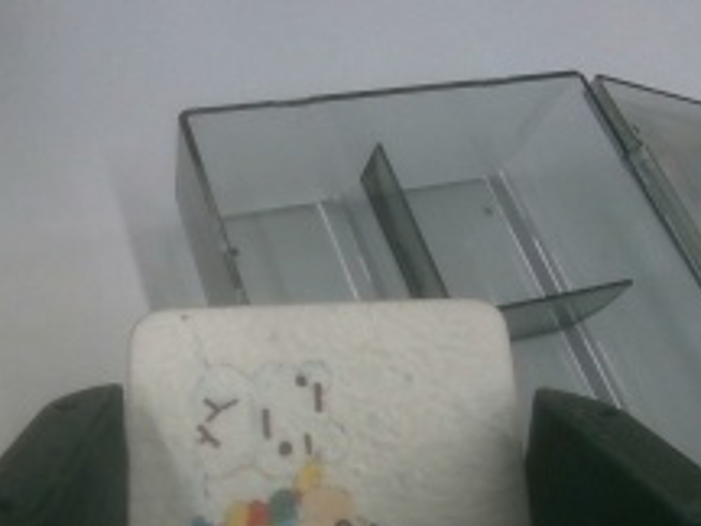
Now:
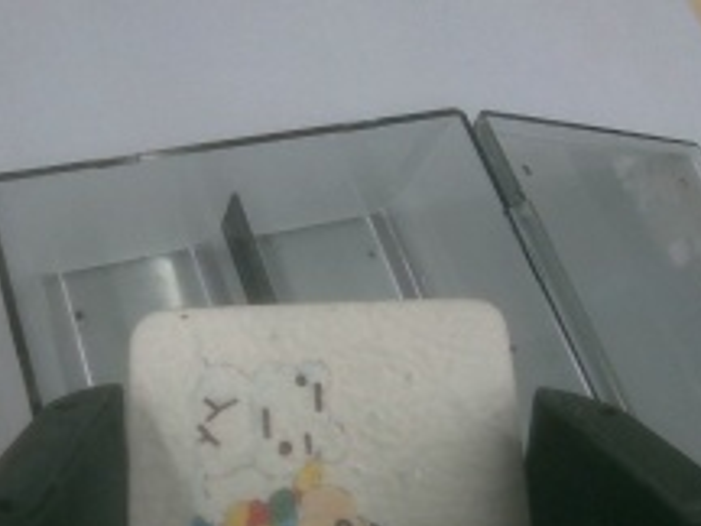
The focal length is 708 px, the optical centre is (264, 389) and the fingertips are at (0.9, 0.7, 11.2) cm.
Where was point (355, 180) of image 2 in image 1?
[483, 140]
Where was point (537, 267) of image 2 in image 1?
[665, 216]
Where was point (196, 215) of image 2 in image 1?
[345, 166]
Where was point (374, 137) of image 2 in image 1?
[503, 95]
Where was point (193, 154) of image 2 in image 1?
[346, 101]
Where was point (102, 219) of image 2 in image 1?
[269, 162]
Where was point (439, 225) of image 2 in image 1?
[556, 185]
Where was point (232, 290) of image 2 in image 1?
[371, 244]
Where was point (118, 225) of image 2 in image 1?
[280, 170]
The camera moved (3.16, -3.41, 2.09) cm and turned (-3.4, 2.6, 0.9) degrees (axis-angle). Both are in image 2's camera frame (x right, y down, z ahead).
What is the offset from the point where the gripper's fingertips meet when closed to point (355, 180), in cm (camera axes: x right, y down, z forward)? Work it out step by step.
Match in image 1: (483, 140)
Lens distortion: small
With the camera's turn undone = (483, 140) rotated by (3.4, -2.6, -0.9) degrees = (449, 92)
Parallax in x = 449 - 355 = 94 px
Pixels from centre = 449 - 264 = 185 px
Depth = (focal length × move right - pixels from centre × move ahead) / parallax = (708 × 3.16 - 185 × 2.09) / 94 = (2237.28 - 386.65) / 94 = 1850.63 / 94 = 19.7 cm
Right of the camera = (x - centre x) × depth / focal length = (355 - 264) × 19.7 / 708 = 2.5 cm
Down from the camera = (y - centre y) × depth / focal length = (180 - 389) × 19.7 / 708 = -5.8 cm
From the fingertips = (right, down, depth) - fingertips = (2.5, -5.8, 19.7) - (0.9, 0.7, 11.2) = (1.6, -6.5, 8.5) cm
Would the fingertips close on that exact spot? no
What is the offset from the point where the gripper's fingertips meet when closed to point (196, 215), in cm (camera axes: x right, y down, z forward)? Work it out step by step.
Match in image 1: (345, 166)
Lens distortion: small
With the camera's turn undone = (345, 166) rotated by (3.4, -2.6, -0.9) degrees = (310, 119)
Parallax in x = 310 - 196 = 114 px
Pixels from centre = 310 - 264 = 46 px
Depth = (focal length × move right - pixels from centre × move ahead) / parallax = (708 × 3.16 - 46 × 2.09) / 114 = (2237.28 - 96.14) / 114 = 2141.14 / 114 = 18.8 cm
Right of the camera = (x - centre x) × depth / focal length = (196 - 264) × 18.8 / 708 = -1.8 cm
Down from the camera = (y - centre y) × depth / focal length = (215 - 389) × 18.8 / 708 = -4.6 cm
From the fingertips = (right, down, depth) - fingertips = (-1.8, -4.6, 18.8) - (0.9, 0.7, 11.2) = (-2.7, -5.3, 7.6) cm
Would the fingertips close on that exact spot? no
